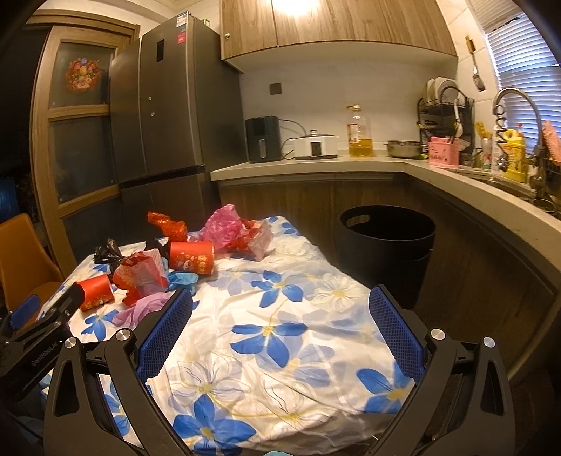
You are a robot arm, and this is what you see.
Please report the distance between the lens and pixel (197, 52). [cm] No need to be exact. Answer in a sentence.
Pixel (197, 52) lies at roughly 82 centimetres from the camera.
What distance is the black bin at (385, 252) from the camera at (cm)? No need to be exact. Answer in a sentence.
The z-distance from the camera to the black bin at (385, 252) is 34 centimetres.
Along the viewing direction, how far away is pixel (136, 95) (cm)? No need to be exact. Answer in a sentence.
Looking through the camera, pixel (136, 95) is about 88 centimetres away.
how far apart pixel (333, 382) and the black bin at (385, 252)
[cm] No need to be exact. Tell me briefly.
Straight-line distance, pixel (333, 382) to the black bin at (385, 252): 23 centimetres.
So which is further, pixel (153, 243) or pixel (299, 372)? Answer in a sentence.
In this photo, of pixel (153, 243) and pixel (299, 372), the more distant one is pixel (153, 243).
